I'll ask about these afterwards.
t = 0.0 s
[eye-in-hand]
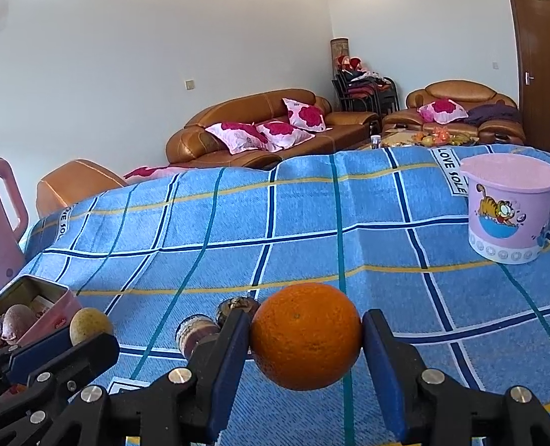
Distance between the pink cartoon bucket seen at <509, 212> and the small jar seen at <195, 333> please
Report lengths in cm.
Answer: 26.2 cm
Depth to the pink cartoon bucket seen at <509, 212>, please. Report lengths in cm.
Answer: 20.4 cm
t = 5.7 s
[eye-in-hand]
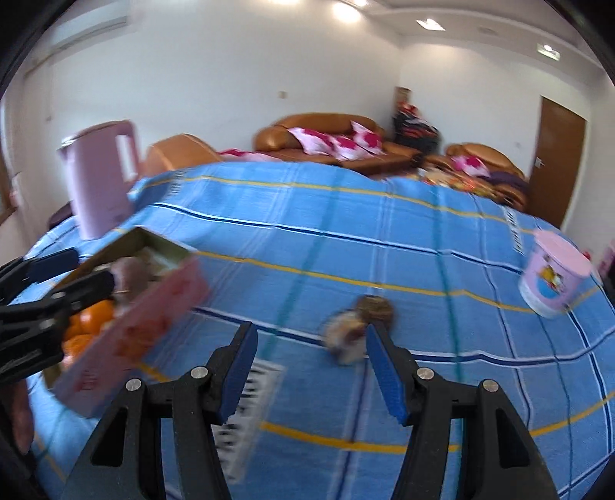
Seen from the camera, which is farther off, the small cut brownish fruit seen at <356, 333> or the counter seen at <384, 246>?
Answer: The counter
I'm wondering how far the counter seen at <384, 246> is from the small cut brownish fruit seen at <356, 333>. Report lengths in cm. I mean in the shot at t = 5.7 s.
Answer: 16.3 cm
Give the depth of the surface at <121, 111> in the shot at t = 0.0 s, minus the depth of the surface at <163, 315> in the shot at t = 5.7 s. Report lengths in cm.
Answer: 199.1 cm
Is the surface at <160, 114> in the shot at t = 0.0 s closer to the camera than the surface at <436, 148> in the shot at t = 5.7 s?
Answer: Yes
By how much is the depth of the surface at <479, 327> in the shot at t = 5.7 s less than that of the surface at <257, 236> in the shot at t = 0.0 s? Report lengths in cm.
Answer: 16.9 cm
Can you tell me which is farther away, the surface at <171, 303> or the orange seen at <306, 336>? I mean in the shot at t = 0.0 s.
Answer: The surface at <171, 303>
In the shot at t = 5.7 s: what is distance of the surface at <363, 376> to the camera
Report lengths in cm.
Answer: 15.7 cm
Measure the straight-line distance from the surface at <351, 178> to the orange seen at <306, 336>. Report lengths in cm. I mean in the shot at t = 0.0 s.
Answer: 29.0 cm
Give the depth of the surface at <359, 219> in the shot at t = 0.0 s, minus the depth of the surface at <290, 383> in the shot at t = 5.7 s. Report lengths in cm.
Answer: 17.9 cm
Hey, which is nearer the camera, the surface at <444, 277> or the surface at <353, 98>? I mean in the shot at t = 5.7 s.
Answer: The surface at <444, 277>
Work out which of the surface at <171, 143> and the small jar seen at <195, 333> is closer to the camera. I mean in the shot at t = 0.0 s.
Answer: The small jar seen at <195, 333>
